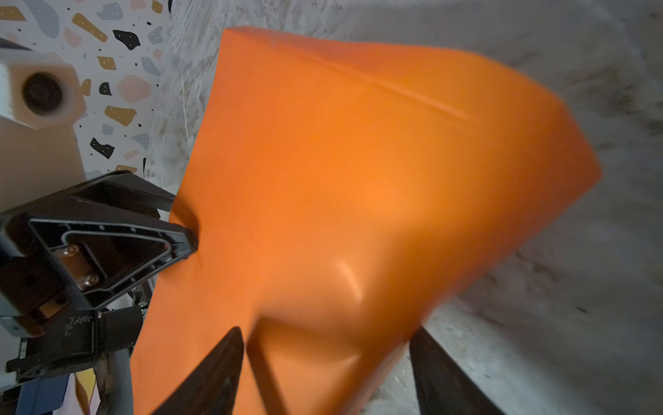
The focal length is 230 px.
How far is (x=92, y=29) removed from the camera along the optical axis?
1.526 ft

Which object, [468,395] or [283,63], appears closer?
[468,395]

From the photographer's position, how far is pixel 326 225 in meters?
0.07

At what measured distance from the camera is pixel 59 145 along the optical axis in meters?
0.14

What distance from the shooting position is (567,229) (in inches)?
3.65

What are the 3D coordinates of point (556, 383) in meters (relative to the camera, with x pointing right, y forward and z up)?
(0.091, 0.092, -0.066)

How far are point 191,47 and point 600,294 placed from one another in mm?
527

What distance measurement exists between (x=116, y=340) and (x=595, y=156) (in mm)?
574

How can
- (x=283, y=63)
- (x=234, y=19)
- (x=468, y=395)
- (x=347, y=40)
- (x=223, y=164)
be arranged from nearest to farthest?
1. (x=468, y=395)
2. (x=283, y=63)
3. (x=223, y=164)
4. (x=347, y=40)
5. (x=234, y=19)

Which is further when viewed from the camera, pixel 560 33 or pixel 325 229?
pixel 560 33

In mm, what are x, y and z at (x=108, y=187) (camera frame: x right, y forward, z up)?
(-150, 159, 12)

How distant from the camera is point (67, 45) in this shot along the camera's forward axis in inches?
17.84

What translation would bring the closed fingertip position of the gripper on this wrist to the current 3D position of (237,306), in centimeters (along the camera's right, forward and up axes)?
(-4.1, 1.1, 0.8)

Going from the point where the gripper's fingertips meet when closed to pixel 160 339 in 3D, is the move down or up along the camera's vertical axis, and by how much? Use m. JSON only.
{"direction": "down", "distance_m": 0.039}

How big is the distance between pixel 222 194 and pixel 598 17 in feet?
0.58

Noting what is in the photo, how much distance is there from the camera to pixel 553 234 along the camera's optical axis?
0.10 metres

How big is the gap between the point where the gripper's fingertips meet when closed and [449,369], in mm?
44

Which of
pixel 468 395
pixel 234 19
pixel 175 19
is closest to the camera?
pixel 468 395

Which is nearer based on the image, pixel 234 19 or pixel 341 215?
pixel 341 215

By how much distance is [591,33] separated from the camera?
92mm

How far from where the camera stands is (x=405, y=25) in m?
0.14

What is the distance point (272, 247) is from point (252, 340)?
3.7cm

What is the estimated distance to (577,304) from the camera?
0.09 meters

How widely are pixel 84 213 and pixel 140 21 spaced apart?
60.4cm

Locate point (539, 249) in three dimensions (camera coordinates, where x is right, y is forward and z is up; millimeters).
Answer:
(90, 98, -17)

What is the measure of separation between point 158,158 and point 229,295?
48.4cm

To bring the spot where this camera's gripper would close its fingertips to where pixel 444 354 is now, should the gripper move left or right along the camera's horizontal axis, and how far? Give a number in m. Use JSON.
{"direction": "right", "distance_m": 0.038}
